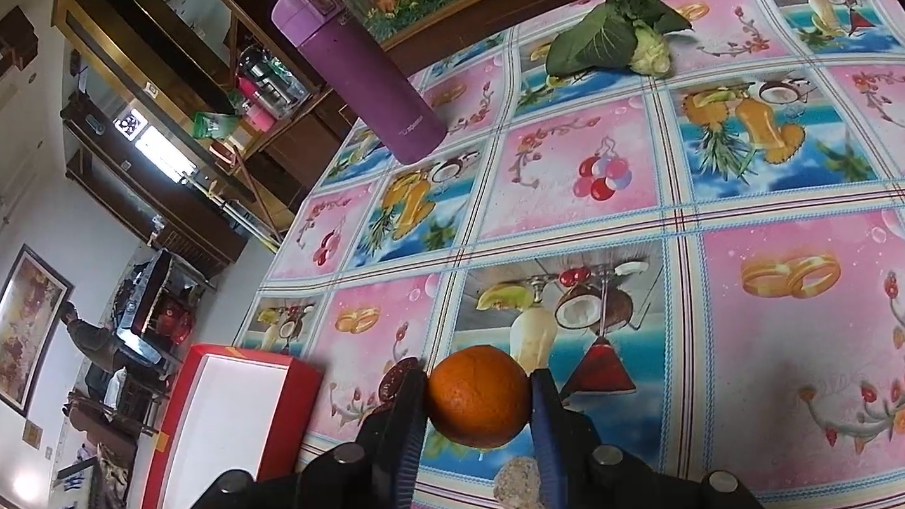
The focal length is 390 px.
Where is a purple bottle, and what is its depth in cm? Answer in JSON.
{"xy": [312, 18], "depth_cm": 26.2}
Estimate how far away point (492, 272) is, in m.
0.246
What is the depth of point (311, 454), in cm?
24.4
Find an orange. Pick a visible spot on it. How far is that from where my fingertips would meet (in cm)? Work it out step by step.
Where the fingertips would meet: at (478, 391), depth ≈ 12.9 cm
Orange: at (478, 390), depth ≈ 10.7 cm
Forward = object depth - fingertip depth = 10.7 - 12.9 = -2.2 cm
Right of the fingertips ≈ 0.0 cm
Down from the fingertips ≈ -0.7 cm
Straight-line distance = sqrt(forward^2 + right^2 + down^2) = sqrt((-2.2)^2 + 0.0^2 + (-0.7)^2) = 2.3 cm
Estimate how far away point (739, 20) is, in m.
0.240
